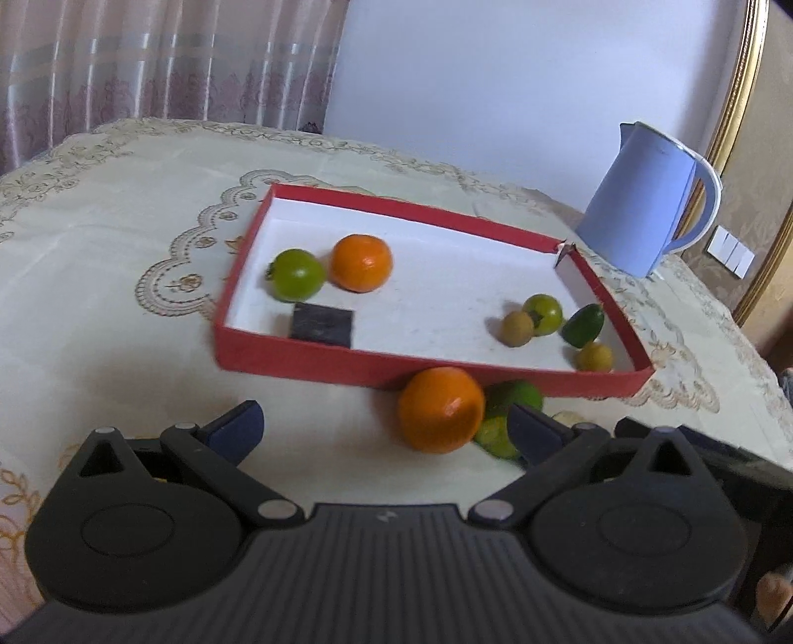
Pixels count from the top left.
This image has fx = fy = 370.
Suppose the frame gets spun around a half turn. Would the dark block located at (315, 323) then be to the left or right of the green cut fruit located at (585, 325)? right
Asked to hand over the right-hand one of the two as seen in the picture, which would you give, the orange located at (441, 403) or the green cut fruit located at (585, 325)? the green cut fruit
To carry the dark block located at (315, 323) over to the orange located at (441, 403), should the arm head toward the left side of the frame? no
